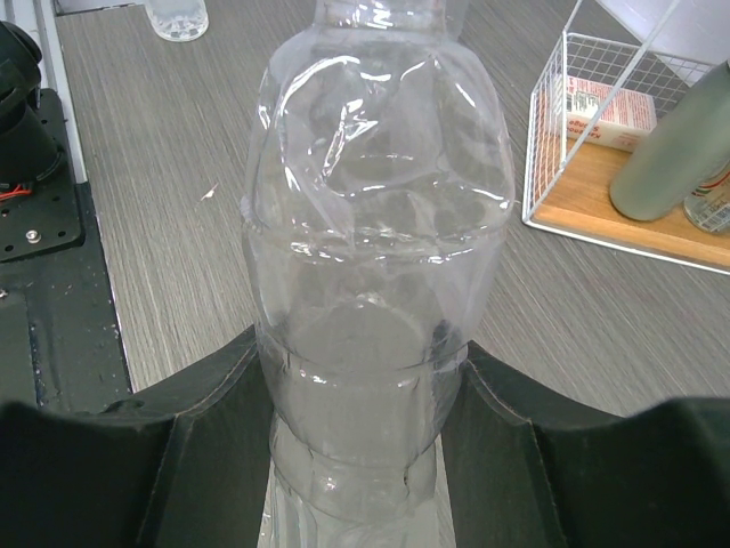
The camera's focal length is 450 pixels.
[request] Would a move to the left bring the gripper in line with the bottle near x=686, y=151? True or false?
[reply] False
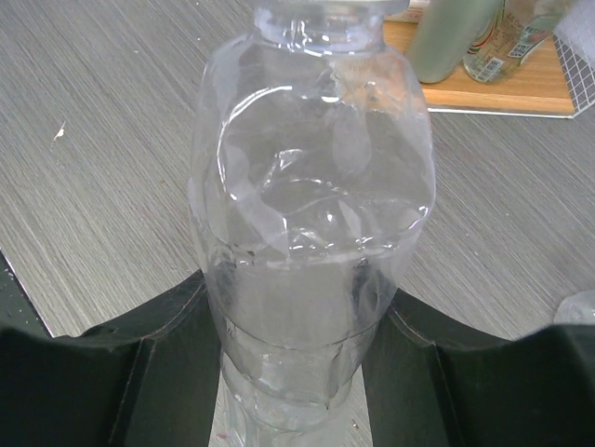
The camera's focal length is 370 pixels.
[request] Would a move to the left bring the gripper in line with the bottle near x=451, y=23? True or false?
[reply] False
